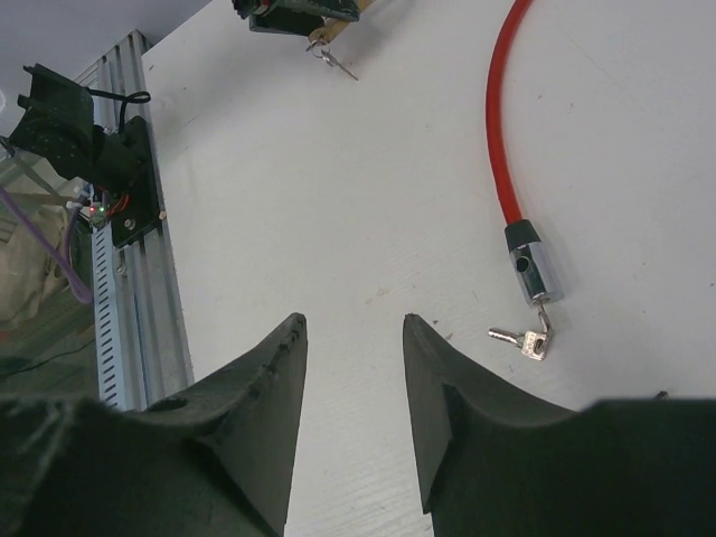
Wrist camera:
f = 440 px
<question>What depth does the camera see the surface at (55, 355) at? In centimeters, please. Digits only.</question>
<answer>83.3</answer>
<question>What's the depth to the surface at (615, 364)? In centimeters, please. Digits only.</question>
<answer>27.9</answer>
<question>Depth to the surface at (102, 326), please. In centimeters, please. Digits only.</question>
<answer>49.9</answer>
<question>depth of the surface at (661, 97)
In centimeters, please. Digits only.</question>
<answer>32.3</answer>
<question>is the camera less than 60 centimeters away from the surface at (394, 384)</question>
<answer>yes</answer>
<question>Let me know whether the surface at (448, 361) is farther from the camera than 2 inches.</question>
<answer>yes</answer>
